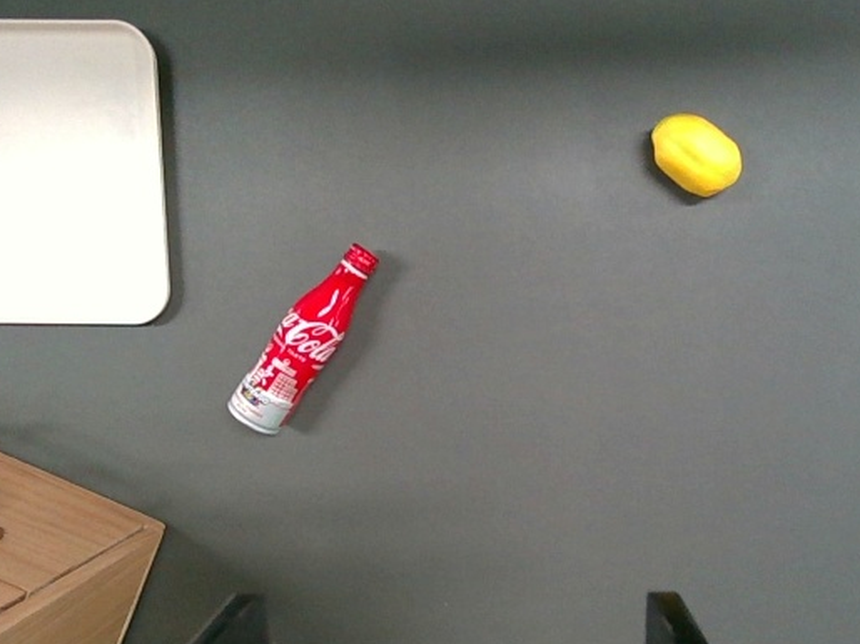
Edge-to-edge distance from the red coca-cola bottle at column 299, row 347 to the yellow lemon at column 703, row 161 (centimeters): 25.3 cm
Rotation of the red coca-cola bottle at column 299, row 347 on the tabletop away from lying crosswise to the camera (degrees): 54°
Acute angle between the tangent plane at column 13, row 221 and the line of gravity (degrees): 90°
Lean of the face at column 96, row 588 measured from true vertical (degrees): 0°
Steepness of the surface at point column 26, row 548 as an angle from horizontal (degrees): 89°
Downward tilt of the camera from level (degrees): 83°
